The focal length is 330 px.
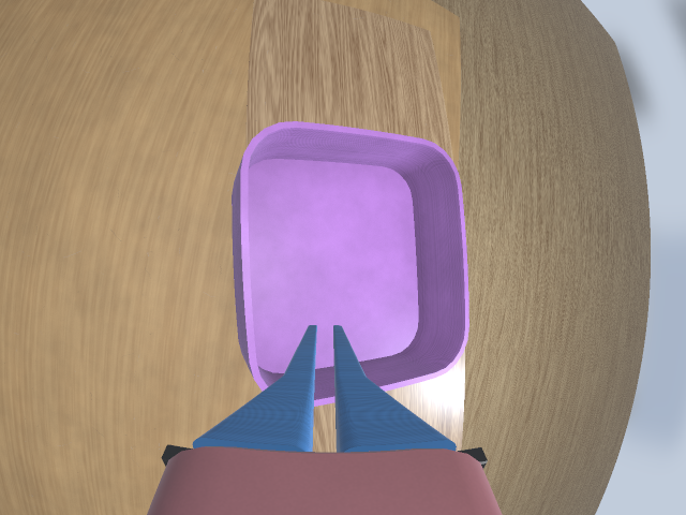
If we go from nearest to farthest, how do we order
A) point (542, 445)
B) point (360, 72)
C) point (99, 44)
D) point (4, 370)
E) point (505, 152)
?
1. point (4, 370)
2. point (99, 44)
3. point (360, 72)
4. point (505, 152)
5. point (542, 445)

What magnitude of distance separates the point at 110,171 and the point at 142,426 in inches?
9.87

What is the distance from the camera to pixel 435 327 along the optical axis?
0.353 metres

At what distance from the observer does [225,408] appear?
0.296 metres

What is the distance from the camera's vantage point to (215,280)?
0.300 m

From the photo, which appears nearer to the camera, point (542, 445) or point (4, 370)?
point (4, 370)

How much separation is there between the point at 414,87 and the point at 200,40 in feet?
0.907

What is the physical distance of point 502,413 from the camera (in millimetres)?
1647

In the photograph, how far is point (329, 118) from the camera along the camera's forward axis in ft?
1.157

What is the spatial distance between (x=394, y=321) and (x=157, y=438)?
28.8 cm

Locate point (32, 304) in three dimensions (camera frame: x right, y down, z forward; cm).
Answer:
(-29.9, 4.5, 22.2)

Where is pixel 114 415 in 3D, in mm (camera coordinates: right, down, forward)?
(-224, 155, 249)

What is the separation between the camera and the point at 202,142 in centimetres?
29.8

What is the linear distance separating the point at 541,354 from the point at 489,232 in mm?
916

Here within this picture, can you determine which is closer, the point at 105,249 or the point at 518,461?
the point at 105,249

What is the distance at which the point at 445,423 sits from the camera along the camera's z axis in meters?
0.402

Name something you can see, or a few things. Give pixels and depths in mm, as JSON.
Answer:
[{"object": "bin", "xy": [349, 253], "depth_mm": 352}]

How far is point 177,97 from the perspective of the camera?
0.287 metres
